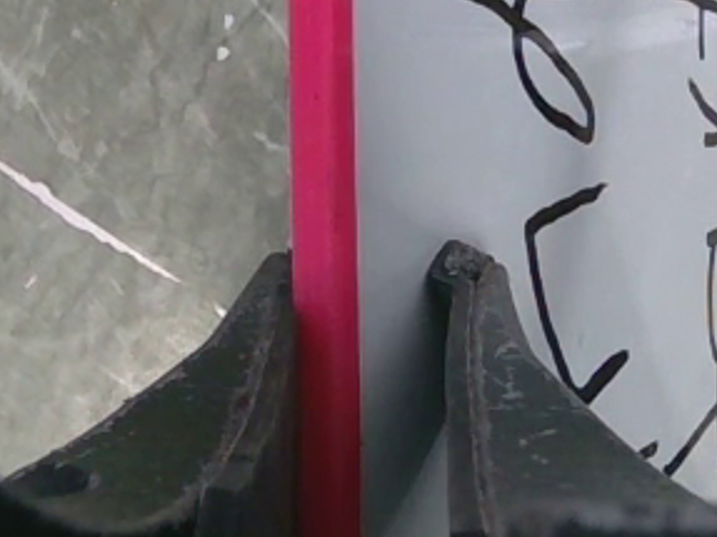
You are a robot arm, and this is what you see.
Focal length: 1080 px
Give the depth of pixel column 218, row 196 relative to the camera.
About 35.2cm from the camera.
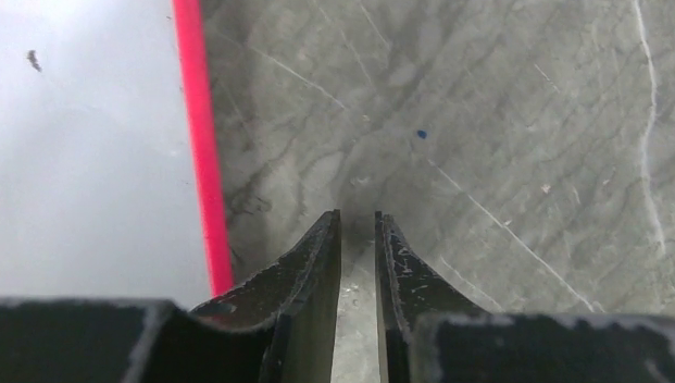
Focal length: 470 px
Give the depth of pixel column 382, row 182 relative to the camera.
About 15.5cm from the camera.
